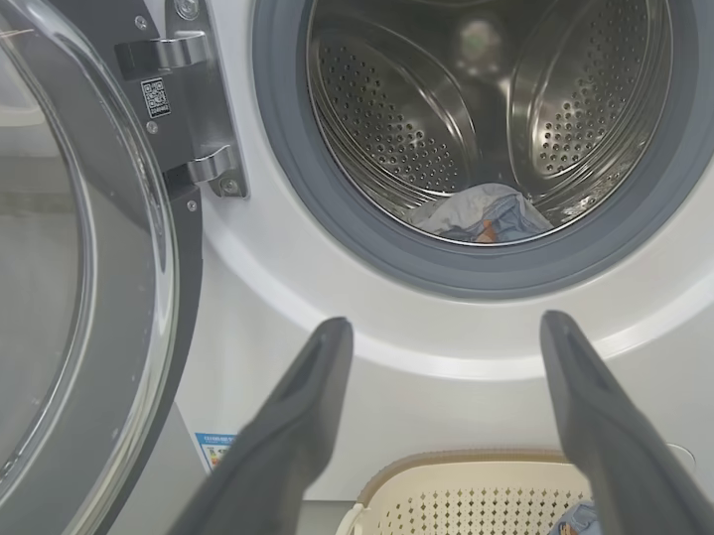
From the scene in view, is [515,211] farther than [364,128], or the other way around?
[364,128]

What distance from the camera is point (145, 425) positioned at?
0.245 m

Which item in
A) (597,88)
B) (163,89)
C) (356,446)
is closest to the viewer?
(163,89)

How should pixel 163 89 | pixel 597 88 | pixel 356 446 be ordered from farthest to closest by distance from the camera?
pixel 597 88, pixel 356 446, pixel 163 89

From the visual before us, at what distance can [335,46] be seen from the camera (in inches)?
26.72

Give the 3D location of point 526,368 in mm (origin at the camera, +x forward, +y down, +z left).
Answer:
(425, 94, -156)

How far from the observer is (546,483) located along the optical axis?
454 millimetres

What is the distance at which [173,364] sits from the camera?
0.249 m

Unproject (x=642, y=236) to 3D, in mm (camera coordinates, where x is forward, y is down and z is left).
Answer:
(352, -25, -228)

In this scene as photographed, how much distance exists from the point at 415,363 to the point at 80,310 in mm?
263

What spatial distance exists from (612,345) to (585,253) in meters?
0.096

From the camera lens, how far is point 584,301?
39.4cm

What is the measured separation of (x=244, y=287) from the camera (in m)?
0.424

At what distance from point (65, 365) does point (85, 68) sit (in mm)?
147

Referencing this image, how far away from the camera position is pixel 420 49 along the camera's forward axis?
2.138ft

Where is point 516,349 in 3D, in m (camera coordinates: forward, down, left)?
(0.428, 0.077, -0.148)

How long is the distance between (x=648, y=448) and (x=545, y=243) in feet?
1.207

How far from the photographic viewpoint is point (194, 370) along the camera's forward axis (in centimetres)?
48.2

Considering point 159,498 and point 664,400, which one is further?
point 159,498

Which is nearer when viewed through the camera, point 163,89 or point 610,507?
point 610,507

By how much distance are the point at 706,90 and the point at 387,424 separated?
0.397 m

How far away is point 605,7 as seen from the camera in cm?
56.4

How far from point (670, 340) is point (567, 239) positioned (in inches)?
5.05
